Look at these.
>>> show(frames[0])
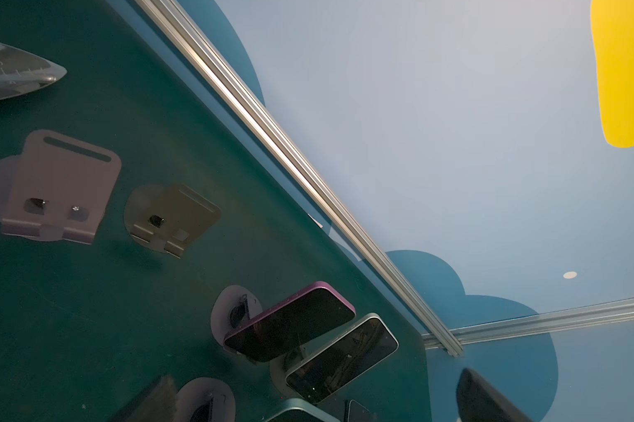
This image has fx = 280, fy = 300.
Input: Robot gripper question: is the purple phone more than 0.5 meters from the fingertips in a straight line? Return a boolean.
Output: False
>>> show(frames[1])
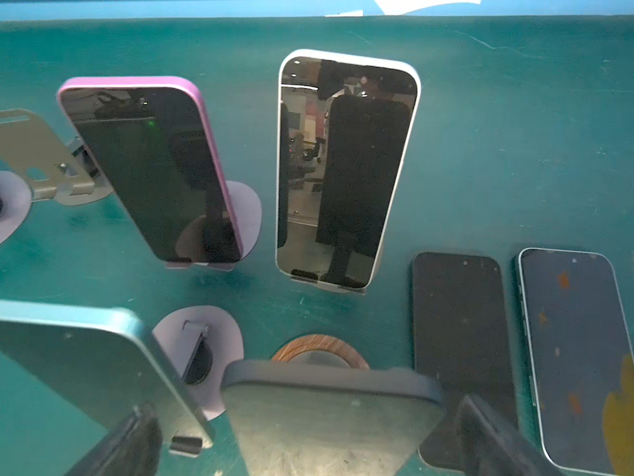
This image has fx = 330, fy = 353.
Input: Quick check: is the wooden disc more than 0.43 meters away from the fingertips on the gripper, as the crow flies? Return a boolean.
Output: False
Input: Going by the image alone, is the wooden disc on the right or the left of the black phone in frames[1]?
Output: Left.
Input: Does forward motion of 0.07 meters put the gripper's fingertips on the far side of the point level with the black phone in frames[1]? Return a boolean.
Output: False
